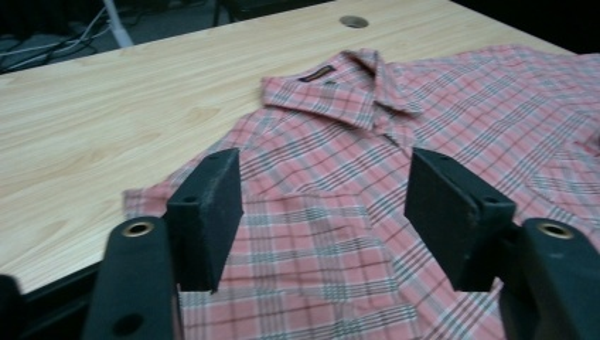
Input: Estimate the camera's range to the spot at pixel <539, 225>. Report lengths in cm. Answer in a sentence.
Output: The camera is 6.8 centimetres from the spot at pixel <539, 225>.
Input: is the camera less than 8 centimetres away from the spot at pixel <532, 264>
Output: Yep
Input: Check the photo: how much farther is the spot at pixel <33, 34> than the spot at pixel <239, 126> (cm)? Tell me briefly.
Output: Close to 136.3 centimetres.
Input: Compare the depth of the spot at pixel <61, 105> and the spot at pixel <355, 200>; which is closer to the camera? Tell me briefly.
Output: The spot at pixel <355, 200>, it seems.
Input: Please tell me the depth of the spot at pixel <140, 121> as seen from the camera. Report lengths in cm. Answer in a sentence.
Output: The camera is 31.4 centimetres from the spot at pixel <140, 121>.
